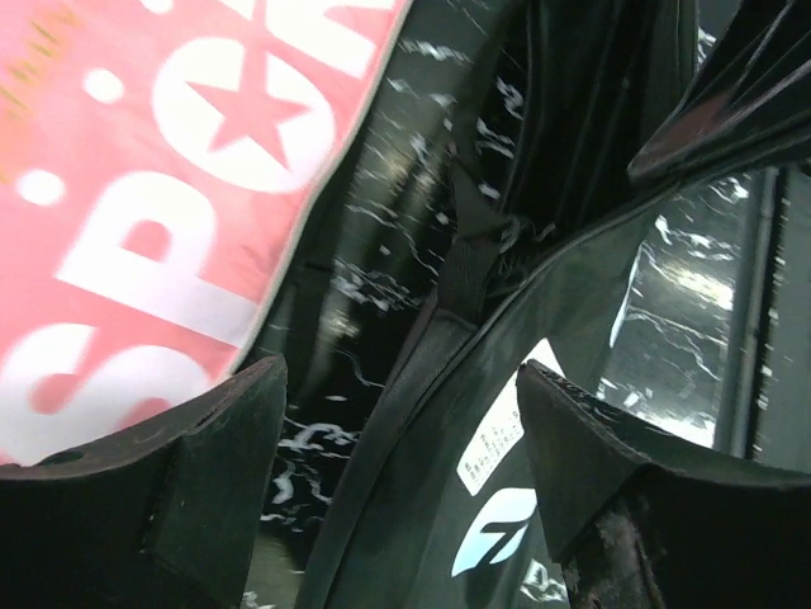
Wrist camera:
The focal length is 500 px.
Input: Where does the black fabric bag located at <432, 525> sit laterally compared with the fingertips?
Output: 0.5 in to the right.
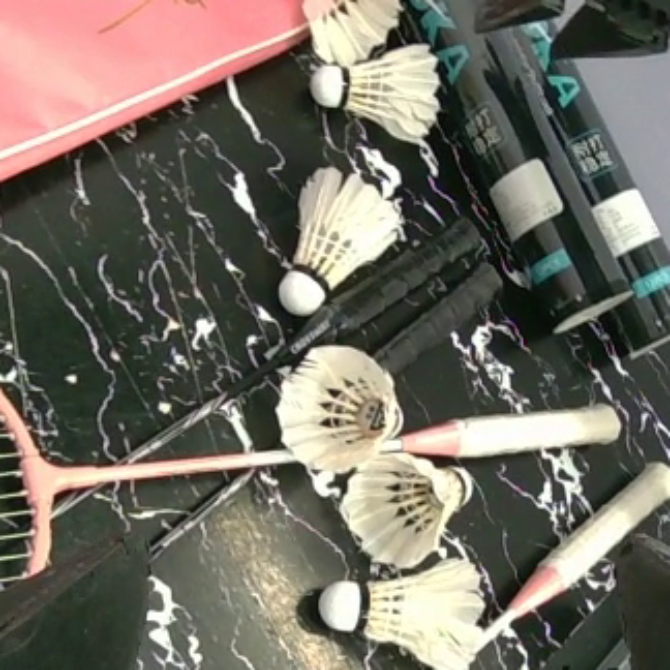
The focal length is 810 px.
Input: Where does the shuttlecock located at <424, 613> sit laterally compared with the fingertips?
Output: 0.8 in to the right.
